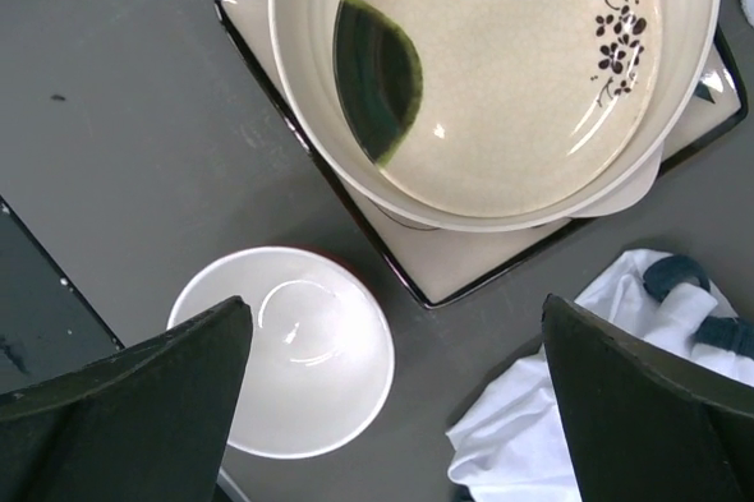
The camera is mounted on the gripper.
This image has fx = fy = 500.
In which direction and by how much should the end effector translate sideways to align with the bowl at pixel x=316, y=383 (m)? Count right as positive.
-0.052

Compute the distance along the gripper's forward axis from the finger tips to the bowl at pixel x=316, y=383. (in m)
0.047

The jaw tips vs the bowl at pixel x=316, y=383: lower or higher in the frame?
higher

